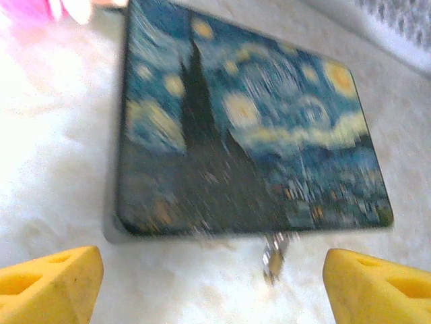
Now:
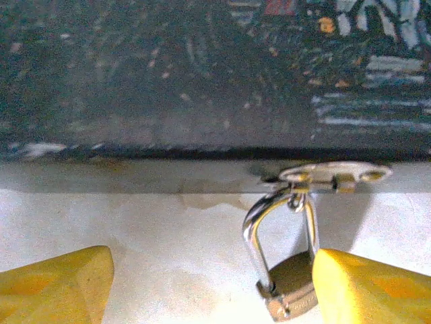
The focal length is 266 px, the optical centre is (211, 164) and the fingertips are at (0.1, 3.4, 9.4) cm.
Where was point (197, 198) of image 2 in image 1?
[208, 244]
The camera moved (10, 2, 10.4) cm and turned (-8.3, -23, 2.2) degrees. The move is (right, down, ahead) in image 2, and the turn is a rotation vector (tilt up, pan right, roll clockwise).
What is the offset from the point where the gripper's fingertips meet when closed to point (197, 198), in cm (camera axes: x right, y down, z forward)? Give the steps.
In image 1: (208, 244)
Lens distortion: small
With the camera's turn undone = (208, 244) rotated by (8.3, 23, -2.2) degrees = (321, 206)
Shift in x = 321 − 197 = 124 px
Pixels from centre = 321 − 211 = 110 px
Depth = (focal length × move right − pixels from centre × move ahead) / shift = (266 × 10 − 110 × 10.4) / 124 = (2660 − 1144) / 124 = 1516 / 124 = 12.2 cm
Right of the camera = (x − centre x) × depth / focal length = (197 − 211) × 12.2 / 266 = -0.6 cm
Down from the camera = (y − centre y) × depth / focal length = (198 − 164) × 12.2 / 266 = 1.6 cm
Offset = (right, down, depth) − fingertips = (-0.6, 1.6, 12.2) − (0.1, 3.4, 9.4) = (-0.7, -1.8, 2.8) cm
Between the fingers? no
